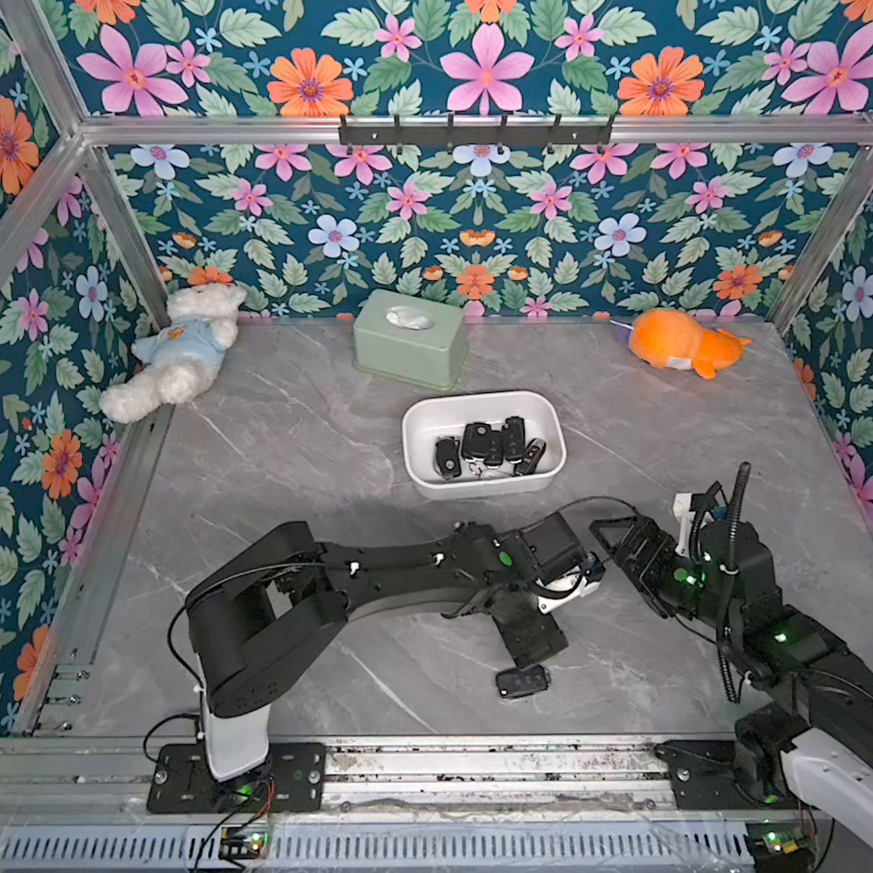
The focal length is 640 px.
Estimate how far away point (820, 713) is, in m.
0.565
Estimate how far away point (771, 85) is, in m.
0.915
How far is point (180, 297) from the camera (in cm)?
112.4
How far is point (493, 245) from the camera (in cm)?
113.6
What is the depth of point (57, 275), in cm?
93.9
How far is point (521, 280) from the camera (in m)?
1.196
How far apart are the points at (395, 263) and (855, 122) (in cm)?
75.0
